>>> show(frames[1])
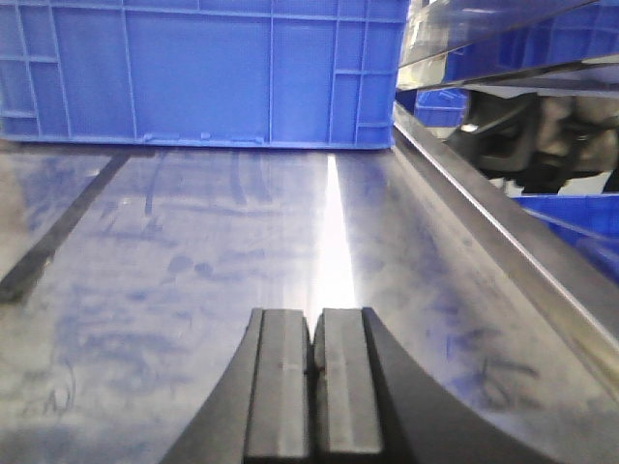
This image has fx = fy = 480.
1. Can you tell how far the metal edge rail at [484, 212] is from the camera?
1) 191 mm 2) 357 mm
2
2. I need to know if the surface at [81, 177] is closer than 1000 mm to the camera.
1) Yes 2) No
1
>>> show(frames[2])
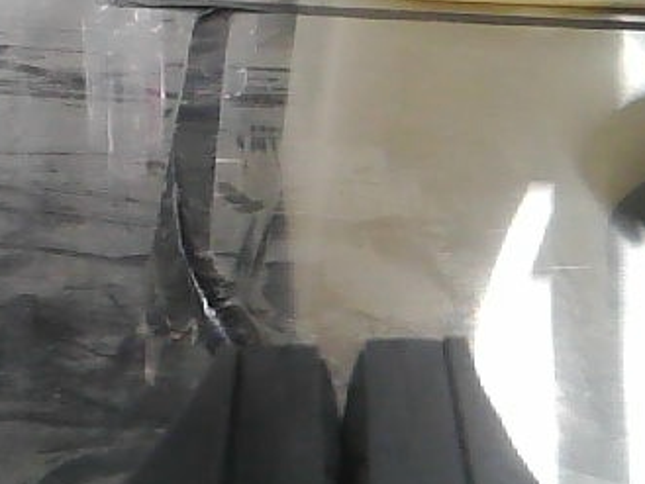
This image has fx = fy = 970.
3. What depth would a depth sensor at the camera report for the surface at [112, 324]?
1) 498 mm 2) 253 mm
2
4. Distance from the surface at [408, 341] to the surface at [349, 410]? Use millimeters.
11 mm
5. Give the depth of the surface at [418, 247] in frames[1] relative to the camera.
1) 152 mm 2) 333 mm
2
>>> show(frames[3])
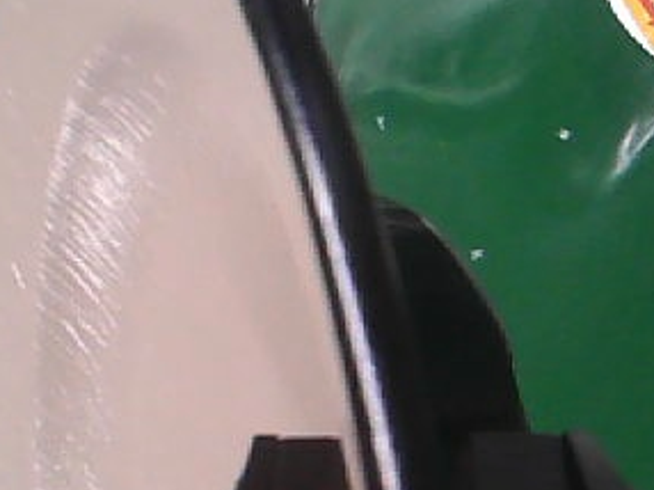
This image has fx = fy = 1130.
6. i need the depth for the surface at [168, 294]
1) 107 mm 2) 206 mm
2
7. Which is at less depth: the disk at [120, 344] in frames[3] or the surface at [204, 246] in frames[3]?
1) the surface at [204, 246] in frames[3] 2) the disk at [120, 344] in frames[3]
1
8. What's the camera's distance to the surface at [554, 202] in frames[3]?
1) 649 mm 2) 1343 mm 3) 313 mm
1
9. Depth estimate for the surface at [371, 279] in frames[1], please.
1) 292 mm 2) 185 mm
1
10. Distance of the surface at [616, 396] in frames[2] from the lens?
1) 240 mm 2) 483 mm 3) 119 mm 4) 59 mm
1
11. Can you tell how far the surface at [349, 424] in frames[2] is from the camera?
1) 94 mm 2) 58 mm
1
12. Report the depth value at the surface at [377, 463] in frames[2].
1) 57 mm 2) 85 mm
2
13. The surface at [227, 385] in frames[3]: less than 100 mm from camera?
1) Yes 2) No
2
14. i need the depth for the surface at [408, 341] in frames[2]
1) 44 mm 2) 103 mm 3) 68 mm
2
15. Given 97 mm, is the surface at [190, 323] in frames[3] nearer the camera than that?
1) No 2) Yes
1
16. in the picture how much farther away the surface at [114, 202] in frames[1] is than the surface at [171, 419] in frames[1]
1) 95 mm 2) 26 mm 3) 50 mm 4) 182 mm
4
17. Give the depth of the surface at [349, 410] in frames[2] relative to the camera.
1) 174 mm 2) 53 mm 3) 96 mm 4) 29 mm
3
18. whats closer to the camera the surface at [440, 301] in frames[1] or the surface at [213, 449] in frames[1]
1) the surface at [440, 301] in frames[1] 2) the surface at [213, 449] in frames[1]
2
